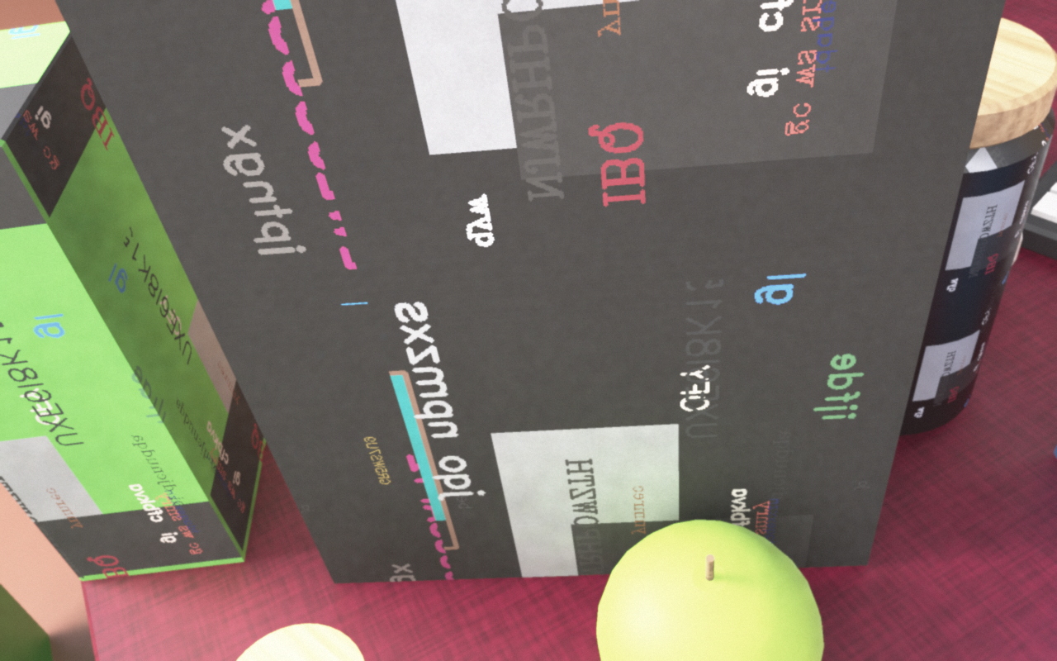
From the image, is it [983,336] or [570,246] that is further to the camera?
[983,336]

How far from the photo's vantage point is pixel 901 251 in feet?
0.775

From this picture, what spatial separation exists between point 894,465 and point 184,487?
0.265 meters

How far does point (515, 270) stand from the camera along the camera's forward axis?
0.803ft

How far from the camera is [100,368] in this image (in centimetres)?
29.1

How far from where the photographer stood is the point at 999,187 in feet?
0.946

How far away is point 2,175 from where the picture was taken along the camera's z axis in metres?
0.242

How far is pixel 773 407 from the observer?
278mm

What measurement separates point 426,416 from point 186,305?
114 millimetres

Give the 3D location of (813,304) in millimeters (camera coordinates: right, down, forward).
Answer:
(76, -7, 250)

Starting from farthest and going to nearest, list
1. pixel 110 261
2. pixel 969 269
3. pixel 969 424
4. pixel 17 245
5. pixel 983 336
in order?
pixel 969 424, pixel 983 336, pixel 969 269, pixel 110 261, pixel 17 245

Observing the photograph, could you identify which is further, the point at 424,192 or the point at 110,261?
the point at 110,261

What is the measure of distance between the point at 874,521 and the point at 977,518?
55mm

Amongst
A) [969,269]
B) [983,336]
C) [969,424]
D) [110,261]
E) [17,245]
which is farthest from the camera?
[969,424]

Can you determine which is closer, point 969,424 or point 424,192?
point 424,192

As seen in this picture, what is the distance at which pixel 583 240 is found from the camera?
237 mm

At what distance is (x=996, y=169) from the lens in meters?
0.283

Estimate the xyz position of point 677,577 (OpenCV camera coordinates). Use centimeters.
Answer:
(4.3, 7.1, 27.2)

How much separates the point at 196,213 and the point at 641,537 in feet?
0.601

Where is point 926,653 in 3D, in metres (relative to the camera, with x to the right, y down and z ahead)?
(0.131, 0.106, 0.310)

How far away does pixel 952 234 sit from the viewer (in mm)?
299

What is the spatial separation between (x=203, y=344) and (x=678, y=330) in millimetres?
189

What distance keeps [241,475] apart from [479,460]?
12.5 cm
